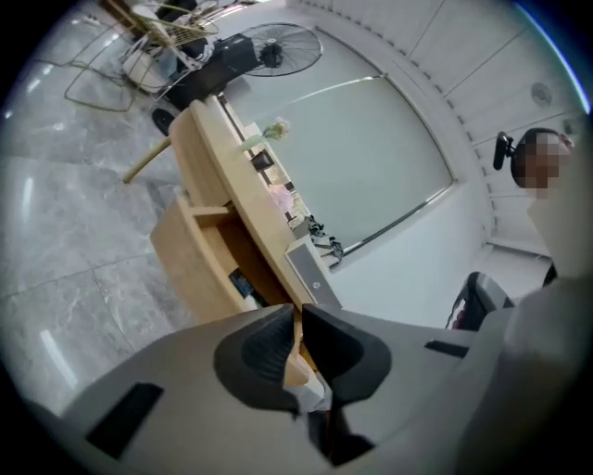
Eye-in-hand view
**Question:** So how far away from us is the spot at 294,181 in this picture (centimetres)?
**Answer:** 129.5 centimetres

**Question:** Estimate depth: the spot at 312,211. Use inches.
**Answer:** 52.6 inches

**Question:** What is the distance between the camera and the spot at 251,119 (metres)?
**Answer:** 1.202 metres

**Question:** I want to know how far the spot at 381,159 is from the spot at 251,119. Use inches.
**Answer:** 56.7 inches

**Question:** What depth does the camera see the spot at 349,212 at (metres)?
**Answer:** 1.317 metres

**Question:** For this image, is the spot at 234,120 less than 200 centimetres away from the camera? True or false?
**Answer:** true

